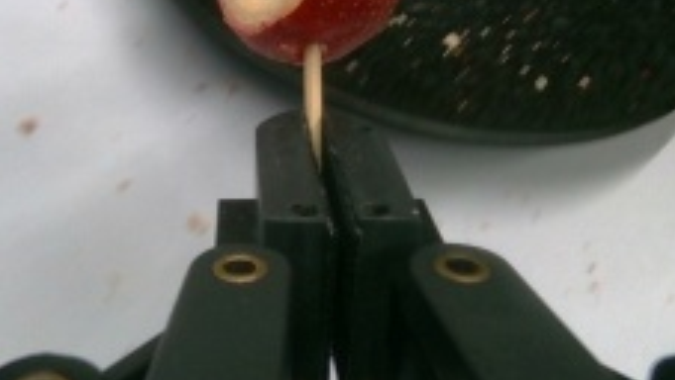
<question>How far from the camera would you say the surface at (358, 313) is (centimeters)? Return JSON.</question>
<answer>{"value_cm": 7.9}</answer>
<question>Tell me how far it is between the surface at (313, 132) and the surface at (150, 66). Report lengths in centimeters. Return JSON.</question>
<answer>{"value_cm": 10.6}</answer>
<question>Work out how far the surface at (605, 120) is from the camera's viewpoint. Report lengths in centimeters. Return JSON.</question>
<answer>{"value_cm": 18.6}</answer>
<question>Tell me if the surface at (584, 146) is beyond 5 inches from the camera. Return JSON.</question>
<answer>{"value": true}</answer>
